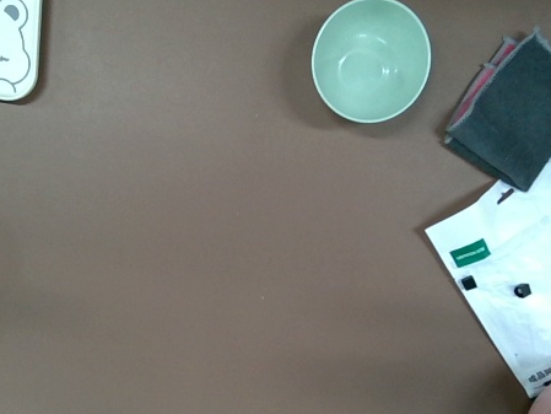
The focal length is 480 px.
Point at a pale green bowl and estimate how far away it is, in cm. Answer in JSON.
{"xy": [373, 52], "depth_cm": 51.6}
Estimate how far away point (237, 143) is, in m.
0.551
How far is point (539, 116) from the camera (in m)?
0.527
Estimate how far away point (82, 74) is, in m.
0.538
